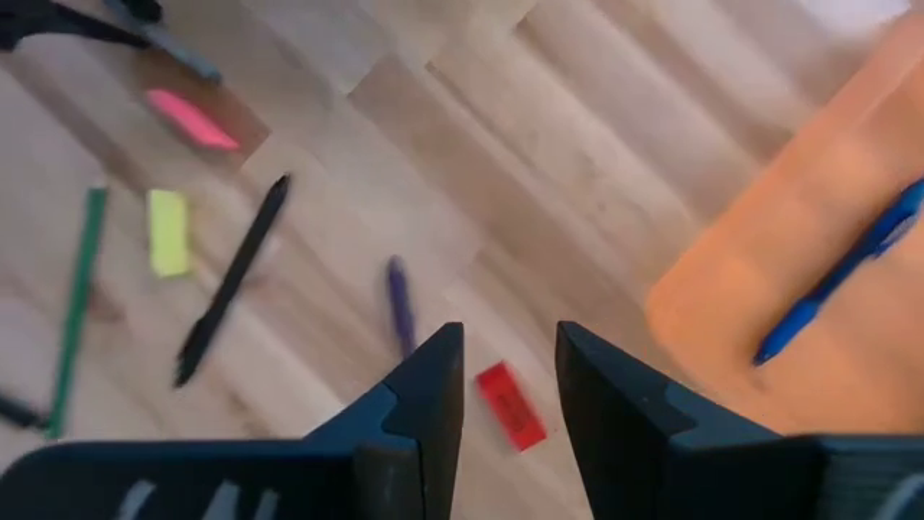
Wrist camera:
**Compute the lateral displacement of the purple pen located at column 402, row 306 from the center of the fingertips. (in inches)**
Left 2.0 inches

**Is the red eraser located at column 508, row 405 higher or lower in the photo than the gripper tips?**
Lower

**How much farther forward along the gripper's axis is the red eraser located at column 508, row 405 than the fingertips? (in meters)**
0.128 meters

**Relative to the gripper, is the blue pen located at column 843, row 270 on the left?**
No

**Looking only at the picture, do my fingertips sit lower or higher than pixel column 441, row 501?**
Higher

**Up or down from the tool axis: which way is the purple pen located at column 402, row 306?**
Down

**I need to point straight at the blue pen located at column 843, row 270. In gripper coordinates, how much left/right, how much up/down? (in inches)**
Right 7.6 inches / down 1.5 inches

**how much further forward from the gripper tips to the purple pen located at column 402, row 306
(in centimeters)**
14.8 centimeters

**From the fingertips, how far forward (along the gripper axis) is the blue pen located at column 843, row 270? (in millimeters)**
142 millimeters

